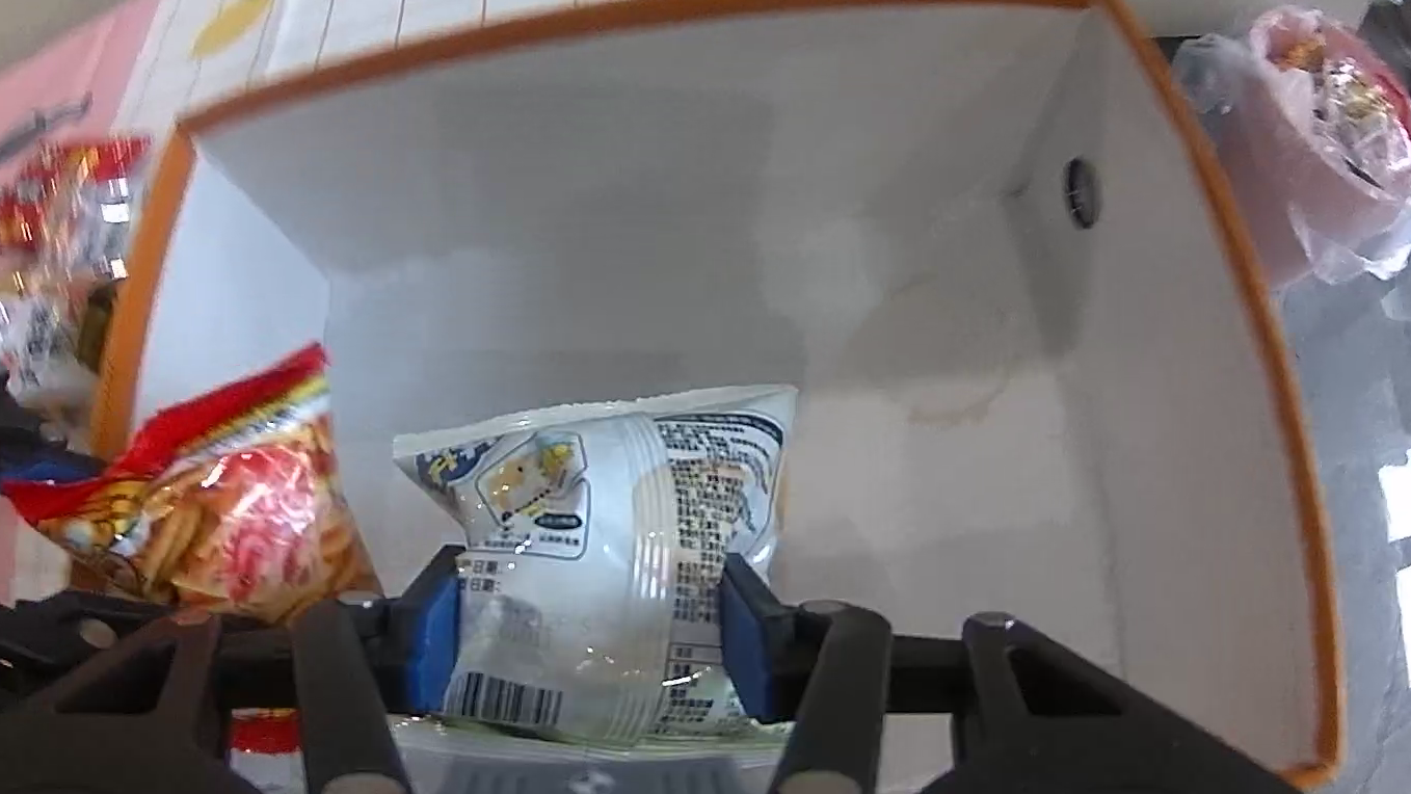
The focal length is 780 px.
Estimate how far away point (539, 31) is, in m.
0.192
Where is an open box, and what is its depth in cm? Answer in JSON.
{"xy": [1208, 265], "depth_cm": 14.2}
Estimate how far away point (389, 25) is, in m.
0.374
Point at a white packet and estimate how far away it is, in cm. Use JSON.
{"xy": [607, 506], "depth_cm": 12.8}
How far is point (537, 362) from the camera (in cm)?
27.8
